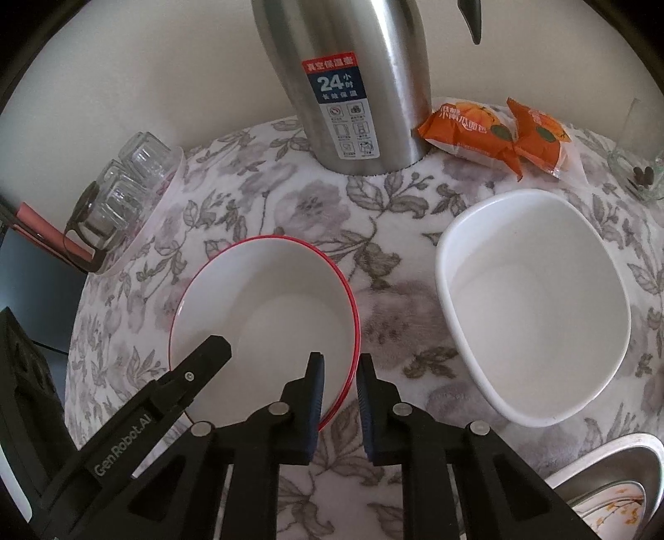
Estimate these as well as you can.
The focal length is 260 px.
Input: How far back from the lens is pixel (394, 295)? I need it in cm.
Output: 16.6 centimeters.
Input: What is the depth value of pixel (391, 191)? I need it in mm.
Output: 198 millimeters.
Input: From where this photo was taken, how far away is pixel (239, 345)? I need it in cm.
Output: 17.5 centimeters.
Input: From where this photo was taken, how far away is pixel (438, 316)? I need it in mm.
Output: 154 millimeters.
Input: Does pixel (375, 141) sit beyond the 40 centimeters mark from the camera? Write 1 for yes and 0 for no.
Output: 0
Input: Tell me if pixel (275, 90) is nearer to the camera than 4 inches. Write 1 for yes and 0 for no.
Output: 0
